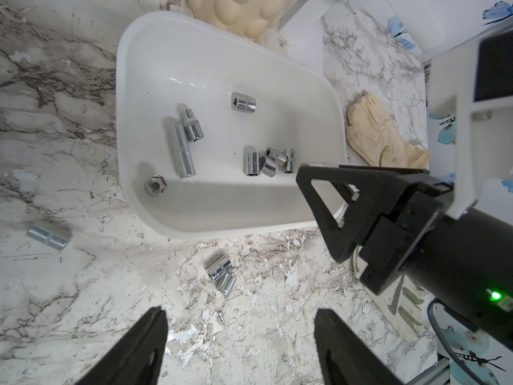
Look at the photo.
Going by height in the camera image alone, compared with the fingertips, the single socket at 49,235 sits higher.
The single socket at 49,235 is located 15.7 cm from the end effector's fingertips.
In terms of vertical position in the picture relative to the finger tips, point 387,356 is further down.
